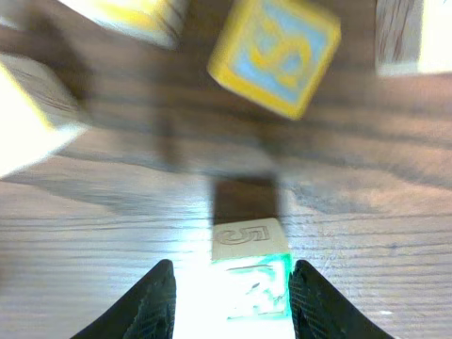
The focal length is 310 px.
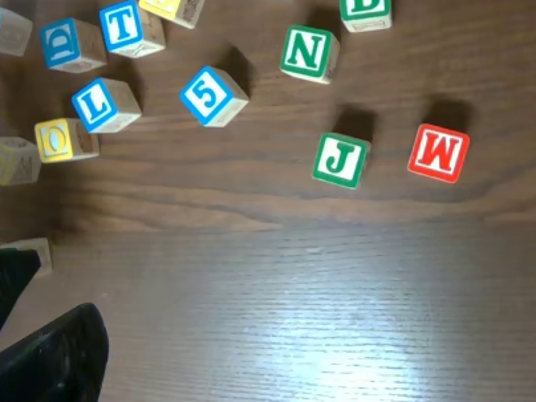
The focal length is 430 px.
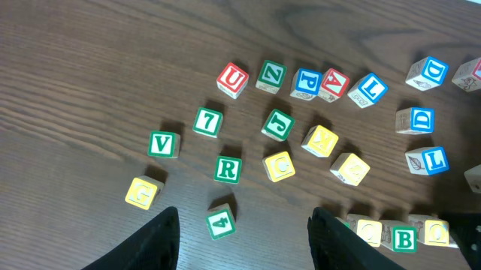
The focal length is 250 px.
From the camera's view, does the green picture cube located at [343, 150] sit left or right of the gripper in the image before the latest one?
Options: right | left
right
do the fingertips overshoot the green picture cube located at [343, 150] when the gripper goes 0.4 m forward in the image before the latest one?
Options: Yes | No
Yes
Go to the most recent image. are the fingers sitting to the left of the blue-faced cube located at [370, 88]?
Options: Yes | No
Yes
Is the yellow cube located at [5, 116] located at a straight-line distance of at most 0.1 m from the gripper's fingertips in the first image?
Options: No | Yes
Yes
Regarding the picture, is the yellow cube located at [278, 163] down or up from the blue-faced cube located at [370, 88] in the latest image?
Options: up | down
down
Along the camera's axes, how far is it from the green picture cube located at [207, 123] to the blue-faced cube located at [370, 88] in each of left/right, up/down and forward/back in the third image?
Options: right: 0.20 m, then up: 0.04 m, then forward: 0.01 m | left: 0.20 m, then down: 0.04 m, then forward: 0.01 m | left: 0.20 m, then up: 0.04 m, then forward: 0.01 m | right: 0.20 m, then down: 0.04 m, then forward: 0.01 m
right: 0.20 m, then up: 0.04 m, then forward: 0.01 m
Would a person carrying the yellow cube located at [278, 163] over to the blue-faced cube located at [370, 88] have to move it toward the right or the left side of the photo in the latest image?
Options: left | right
right
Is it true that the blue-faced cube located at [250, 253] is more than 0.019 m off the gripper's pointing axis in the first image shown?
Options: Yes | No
No
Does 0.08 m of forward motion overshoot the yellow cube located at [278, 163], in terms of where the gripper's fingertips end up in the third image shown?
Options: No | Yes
No
